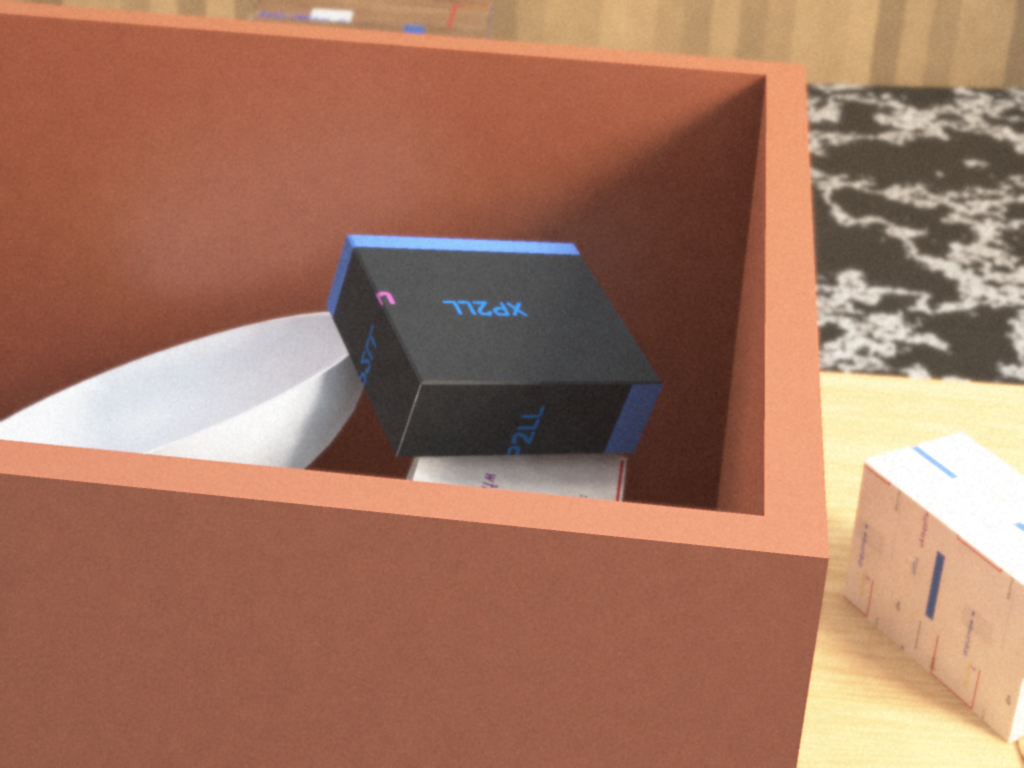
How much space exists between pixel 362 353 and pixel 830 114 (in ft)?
8.561

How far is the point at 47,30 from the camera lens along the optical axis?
0.648 meters

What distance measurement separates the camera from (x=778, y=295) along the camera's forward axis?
0.478 metres

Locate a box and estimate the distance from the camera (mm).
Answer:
(489, 348), 550 mm

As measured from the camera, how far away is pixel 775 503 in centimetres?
39.2

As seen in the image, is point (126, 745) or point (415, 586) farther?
point (126, 745)

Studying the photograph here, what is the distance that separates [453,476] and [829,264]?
2080mm

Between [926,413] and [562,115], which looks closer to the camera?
[562,115]

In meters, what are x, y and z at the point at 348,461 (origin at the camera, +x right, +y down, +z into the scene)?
(-0.065, 0.031, 0.722)

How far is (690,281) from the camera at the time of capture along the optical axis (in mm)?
665

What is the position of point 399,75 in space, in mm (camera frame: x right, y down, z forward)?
(-39, -108, 640)

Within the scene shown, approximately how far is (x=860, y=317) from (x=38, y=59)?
1883 millimetres

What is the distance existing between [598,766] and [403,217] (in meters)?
0.302

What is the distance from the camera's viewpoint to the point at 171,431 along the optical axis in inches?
26.25

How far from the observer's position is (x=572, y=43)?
313.9cm

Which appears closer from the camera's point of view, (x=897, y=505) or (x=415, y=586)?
(x=415, y=586)

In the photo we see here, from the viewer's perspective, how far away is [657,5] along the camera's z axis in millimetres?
3112

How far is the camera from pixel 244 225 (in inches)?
26.64
